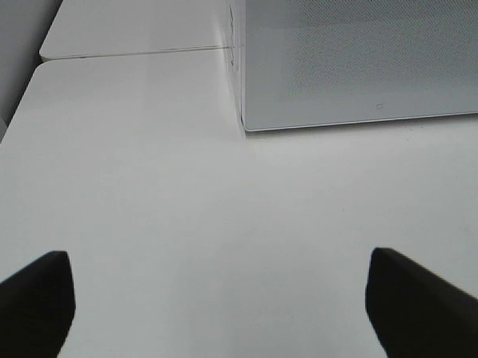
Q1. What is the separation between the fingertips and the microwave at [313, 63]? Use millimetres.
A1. ~364 mm.

